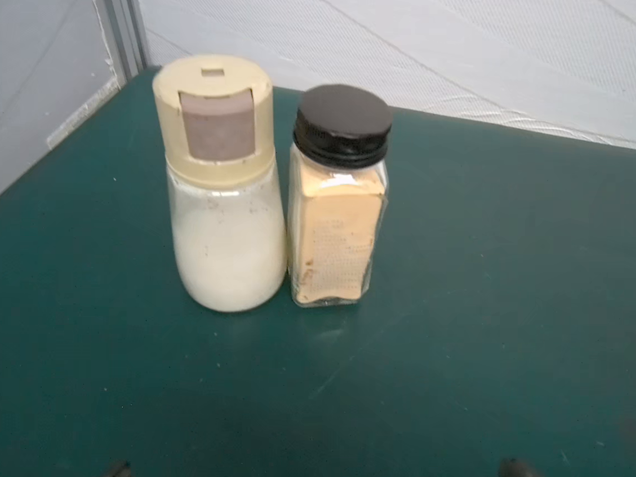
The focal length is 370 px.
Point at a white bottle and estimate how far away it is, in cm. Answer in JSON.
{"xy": [213, 91], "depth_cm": 14.7}
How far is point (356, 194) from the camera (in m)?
0.166
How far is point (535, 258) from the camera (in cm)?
26.6
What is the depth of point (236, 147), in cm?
15.2
